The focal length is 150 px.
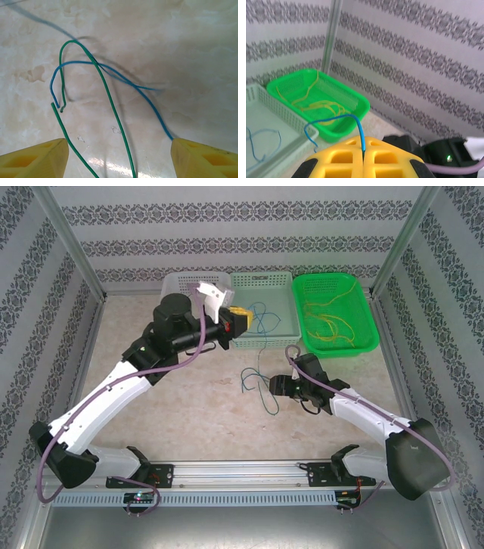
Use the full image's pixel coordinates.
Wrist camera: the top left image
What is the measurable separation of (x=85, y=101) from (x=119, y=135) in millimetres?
60

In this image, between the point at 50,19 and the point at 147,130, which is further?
the point at 50,19

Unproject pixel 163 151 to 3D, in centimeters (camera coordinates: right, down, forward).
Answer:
(4.4, 6.1, 14.5)

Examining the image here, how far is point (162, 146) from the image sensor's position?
14.6 cm

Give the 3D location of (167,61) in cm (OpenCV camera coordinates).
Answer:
(5.0, -3.0, 15.1)

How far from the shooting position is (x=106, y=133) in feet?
0.56

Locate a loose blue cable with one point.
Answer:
(148, 100)

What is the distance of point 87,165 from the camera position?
0.18m

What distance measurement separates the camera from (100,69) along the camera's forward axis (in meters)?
0.18

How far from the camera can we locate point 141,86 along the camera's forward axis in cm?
16.0

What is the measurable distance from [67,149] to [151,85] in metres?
0.10

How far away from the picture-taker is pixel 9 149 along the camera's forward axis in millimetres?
240

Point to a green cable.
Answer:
[113,107]

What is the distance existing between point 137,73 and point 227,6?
4.09 inches

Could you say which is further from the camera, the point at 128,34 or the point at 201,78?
the point at 128,34

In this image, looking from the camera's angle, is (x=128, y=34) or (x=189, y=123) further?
(x=128, y=34)

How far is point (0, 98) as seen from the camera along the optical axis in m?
0.26

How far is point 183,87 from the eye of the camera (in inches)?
5.63

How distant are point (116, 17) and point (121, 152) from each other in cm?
16.0
